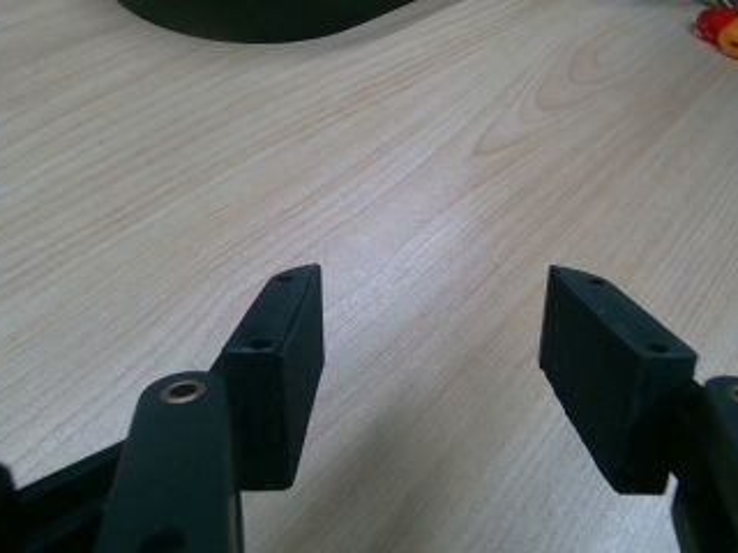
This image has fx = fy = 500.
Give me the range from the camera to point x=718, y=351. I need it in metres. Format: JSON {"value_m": 0.148}
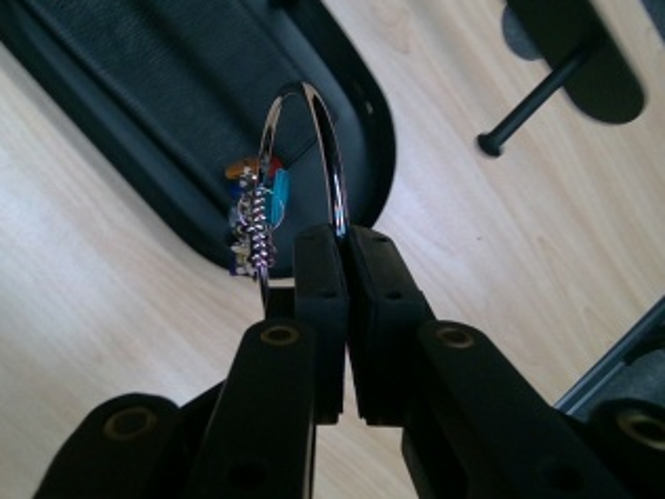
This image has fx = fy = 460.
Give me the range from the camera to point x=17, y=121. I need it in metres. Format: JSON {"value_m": 0.255}
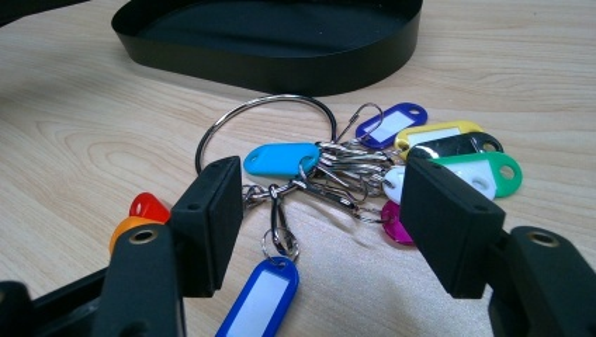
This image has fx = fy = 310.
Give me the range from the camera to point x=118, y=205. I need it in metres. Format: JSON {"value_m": 0.169}
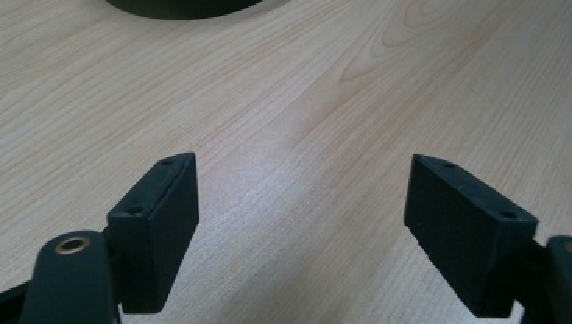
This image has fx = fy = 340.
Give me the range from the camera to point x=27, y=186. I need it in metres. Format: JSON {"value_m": 0.144}
